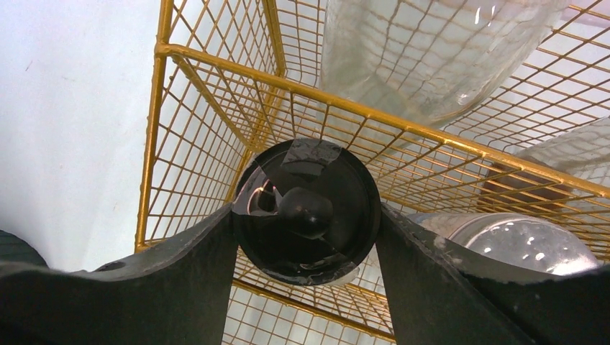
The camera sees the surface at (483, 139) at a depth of 298 millimeters.
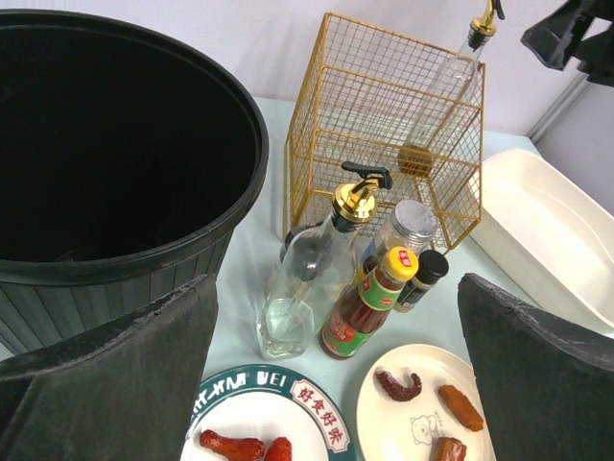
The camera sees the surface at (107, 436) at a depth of 82 millimeters.
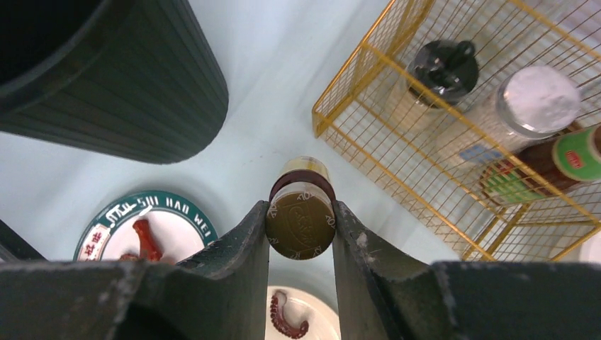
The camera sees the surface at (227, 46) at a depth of 460 millimeters.
